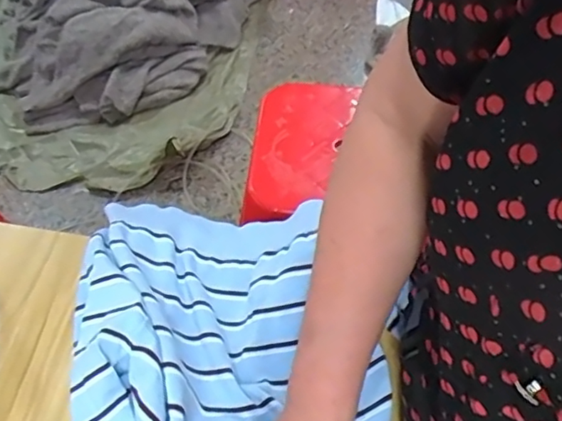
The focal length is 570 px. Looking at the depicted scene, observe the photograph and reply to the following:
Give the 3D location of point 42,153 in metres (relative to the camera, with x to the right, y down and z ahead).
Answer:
(-0.697, -0.168, 1.654)

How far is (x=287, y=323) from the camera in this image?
51.9cm

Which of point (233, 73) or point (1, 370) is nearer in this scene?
point (1, 370)

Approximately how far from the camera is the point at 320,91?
3.583 ft

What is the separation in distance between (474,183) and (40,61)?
174.4cm

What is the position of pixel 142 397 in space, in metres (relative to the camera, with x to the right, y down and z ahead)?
(-0.111, 0.150, 0.456)

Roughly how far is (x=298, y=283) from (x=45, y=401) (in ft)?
0.83

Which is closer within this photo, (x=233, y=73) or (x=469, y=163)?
(x=469, y=163)

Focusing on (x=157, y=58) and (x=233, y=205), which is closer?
(x=233, y=205)

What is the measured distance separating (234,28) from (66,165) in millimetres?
757

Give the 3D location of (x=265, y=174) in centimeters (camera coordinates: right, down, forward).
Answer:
(-2.7, -6.1, 96.6)

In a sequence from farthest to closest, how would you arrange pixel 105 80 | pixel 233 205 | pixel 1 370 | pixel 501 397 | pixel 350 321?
pixel 105 80
pixel 233 205
pixel 1 370
pixel 350 321
pixel 501 397

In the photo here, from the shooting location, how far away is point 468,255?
24.3cm

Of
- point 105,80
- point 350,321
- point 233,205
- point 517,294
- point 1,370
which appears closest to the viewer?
point 517,294

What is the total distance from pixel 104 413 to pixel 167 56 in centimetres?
146.0

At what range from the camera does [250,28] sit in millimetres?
1992

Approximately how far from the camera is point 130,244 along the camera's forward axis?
0.57 metres

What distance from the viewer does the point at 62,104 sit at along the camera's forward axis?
1696mm

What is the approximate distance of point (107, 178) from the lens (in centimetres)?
157.8

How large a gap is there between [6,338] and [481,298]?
46.9 cm

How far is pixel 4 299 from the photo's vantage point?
0.57 m

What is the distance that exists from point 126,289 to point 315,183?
1.640 feet

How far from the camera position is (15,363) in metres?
0.53
